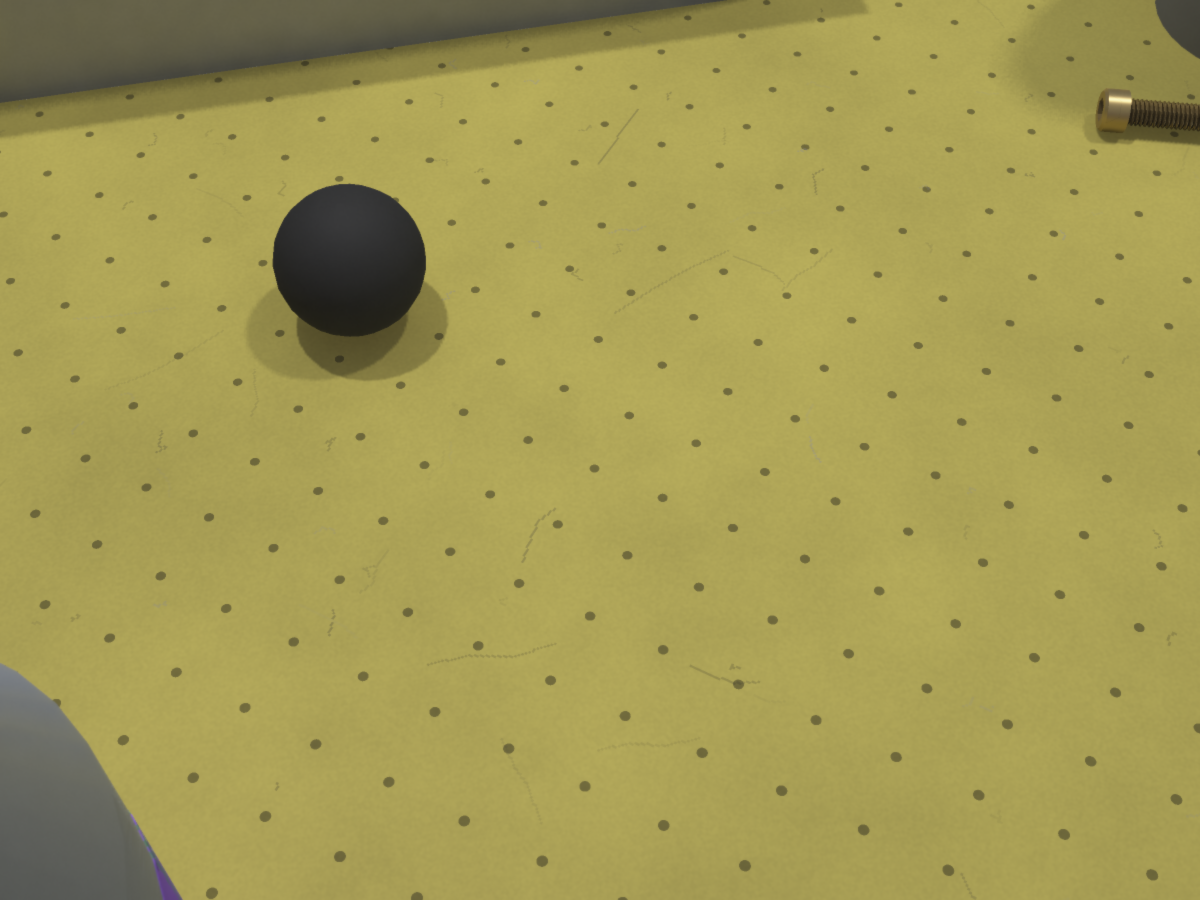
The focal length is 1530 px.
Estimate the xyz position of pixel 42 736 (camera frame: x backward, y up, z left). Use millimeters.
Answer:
(-125, -23, 46)

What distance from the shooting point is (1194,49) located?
351 mm

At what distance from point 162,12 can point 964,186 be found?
0.583ft

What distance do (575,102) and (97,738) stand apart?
0.570ft

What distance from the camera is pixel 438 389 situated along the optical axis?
292 millimetres

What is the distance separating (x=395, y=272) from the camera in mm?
283

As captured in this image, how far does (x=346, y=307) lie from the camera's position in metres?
0.282

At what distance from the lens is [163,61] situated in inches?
13.47

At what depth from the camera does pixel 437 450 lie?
28.4 centimetres

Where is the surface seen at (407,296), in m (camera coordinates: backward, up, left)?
(-0.288, 0.029, 0.036)

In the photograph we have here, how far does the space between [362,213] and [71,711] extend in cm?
10.1

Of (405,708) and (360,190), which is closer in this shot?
(405,708)

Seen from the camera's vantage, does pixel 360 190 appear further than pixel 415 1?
No

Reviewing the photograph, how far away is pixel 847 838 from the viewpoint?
23.9 cm

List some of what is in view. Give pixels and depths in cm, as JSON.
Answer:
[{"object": "ball", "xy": [349, 260], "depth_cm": 27.8}]

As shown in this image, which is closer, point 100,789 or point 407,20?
point 100,789

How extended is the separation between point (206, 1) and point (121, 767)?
0.173 metres

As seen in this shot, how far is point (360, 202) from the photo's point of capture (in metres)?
0.282
